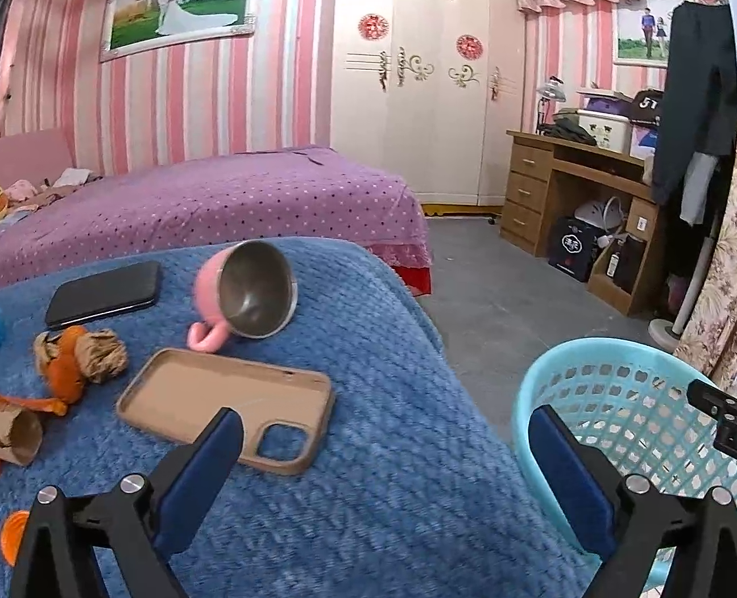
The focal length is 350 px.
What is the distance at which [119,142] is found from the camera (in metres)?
2.156

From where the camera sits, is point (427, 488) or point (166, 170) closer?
point (427, 488)

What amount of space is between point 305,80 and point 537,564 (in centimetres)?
307.8

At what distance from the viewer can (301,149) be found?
88.19 inches

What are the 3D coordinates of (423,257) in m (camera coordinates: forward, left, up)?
(1.076, -0.171, 0.129)

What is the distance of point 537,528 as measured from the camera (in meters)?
0.137

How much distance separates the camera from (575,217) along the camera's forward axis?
1.786 m

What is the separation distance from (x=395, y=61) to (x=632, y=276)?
2.005 meters

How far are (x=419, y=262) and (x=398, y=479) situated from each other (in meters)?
0.960

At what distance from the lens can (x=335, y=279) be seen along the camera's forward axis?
363 millimetres

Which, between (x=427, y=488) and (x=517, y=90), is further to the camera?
(x=517, y=90)

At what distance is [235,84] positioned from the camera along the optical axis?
2290mm

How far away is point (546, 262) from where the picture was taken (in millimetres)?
1932

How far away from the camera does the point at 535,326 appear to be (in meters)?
1.280

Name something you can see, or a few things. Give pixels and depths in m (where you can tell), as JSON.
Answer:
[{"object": "orange cap", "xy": [12, 531]}, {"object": "blue blanket", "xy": [384, 548], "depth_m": 0.132}, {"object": "black phone", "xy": [106, 293], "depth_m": 0.313}, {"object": "tipped pink mug", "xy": [248, 293], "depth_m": 0.313}, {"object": "basket", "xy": [640, 406], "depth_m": 0.280}, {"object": "torn paper tube", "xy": [15, 435]}]

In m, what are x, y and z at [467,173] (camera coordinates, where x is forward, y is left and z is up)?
(2.575, -0.772, 0.997)

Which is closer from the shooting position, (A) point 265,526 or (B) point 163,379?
(A) point 265,526

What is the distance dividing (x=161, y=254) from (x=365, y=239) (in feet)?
2.323
